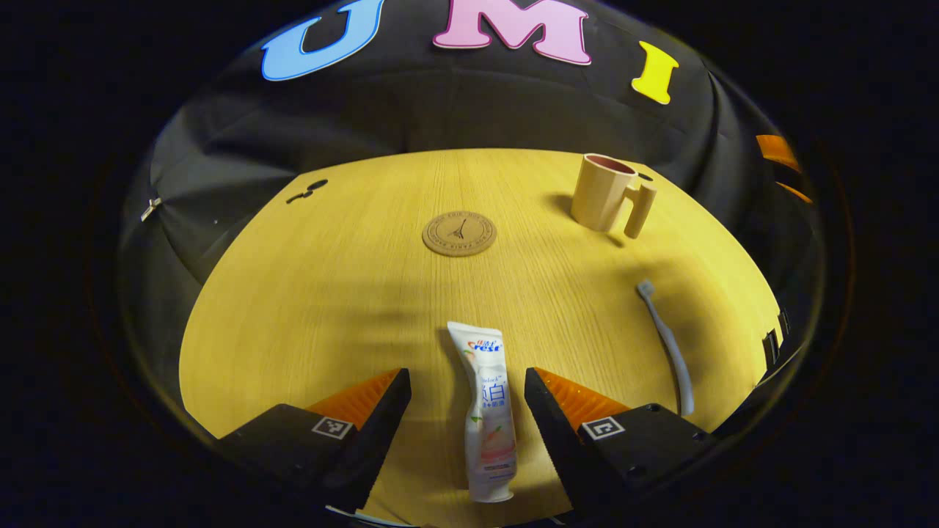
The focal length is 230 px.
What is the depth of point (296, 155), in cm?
40.5
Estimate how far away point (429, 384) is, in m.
0.161
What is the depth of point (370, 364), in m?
0.171
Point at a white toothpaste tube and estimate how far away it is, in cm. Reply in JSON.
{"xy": [487, 438], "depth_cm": 11.7}
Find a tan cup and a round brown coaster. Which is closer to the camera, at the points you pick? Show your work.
Tan cup: at (604, 188), depth ≈ 23.7 cm
Round brown coaster: at (461, 229), depth ≈ 28.6 cm
Depths: 23.7 < 28.6
Answer: tan cup
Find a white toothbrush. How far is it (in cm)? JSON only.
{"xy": [643, 288], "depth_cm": 21.7}
